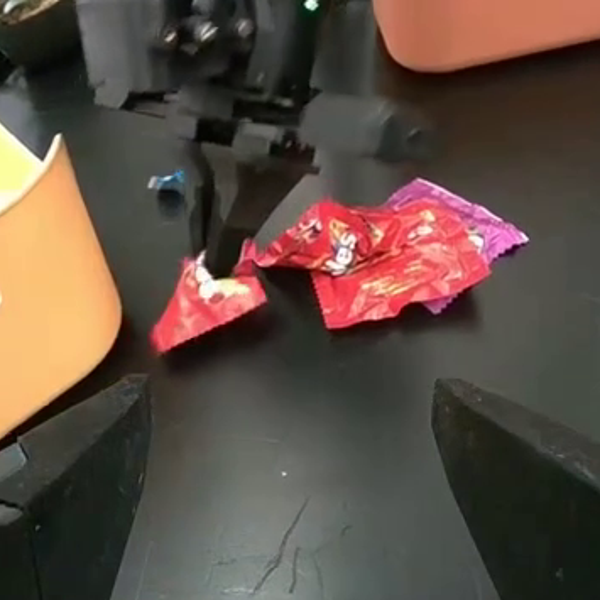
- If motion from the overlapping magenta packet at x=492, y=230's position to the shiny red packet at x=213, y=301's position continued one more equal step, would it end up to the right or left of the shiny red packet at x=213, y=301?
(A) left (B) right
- A
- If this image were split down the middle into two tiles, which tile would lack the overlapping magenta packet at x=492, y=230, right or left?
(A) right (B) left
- B
